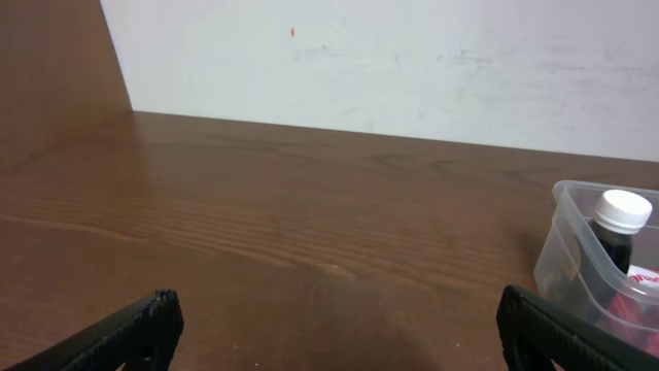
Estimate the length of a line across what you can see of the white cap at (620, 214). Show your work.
Real span ~ 3.2 cm
Edge pixels: (613, 230), (631, 192)
Span in pixels = sqrt((631 - 613)**2 + (230 - 192)**2) = 42 px
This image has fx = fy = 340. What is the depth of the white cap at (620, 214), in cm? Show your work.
Distance = focal length * real span / span in pixels = 340 * 3.2 / 42 = 25.9 cm
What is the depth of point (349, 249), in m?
0.359
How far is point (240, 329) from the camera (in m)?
0.276
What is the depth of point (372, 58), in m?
0.552
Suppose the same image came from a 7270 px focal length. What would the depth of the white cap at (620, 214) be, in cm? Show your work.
Distance = focal length * real span / span in pixels = 7270 * 3.2 / 42 = 553.9 cm
